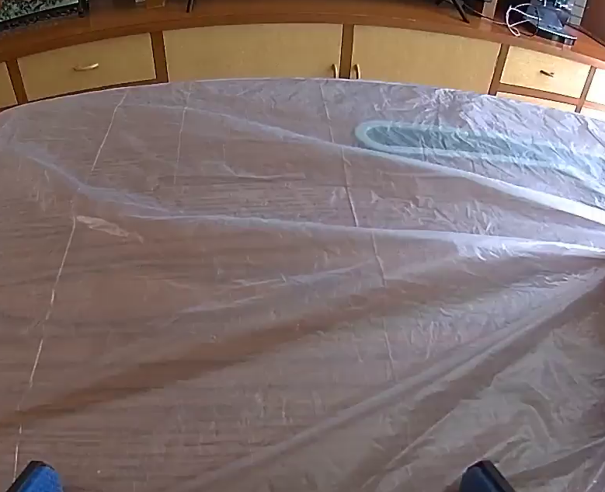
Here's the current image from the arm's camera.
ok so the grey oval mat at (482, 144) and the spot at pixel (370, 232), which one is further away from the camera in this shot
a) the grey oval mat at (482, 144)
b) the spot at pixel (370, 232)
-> a) the grey oval mat at (482, 144)
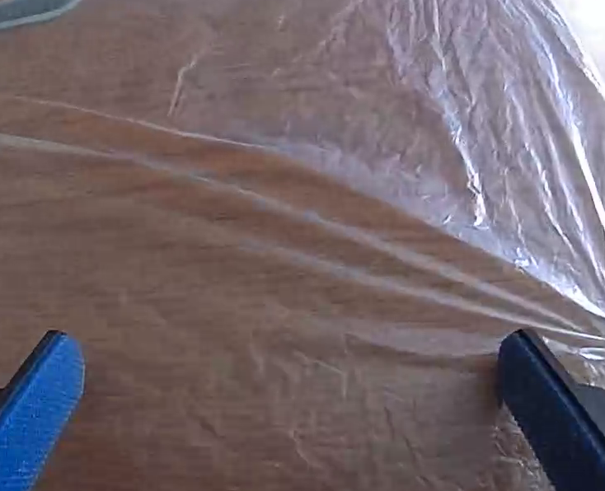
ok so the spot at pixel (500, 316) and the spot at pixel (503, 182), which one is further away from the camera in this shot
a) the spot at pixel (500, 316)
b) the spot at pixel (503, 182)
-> b) the spot at pixel (503, 182)
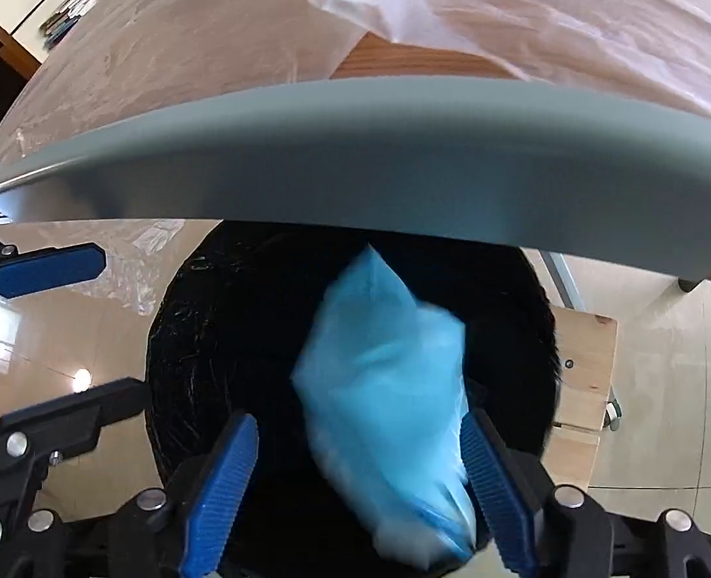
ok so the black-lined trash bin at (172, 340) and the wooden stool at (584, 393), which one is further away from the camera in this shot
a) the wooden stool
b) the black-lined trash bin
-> a) the wooden stool
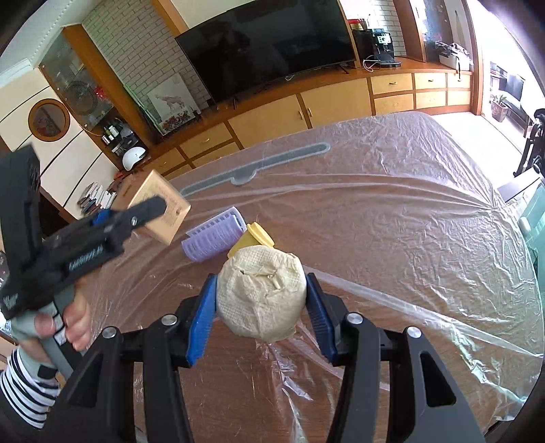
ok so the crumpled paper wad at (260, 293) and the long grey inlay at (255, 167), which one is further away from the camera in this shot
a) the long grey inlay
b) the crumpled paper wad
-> a) the long grey inlay
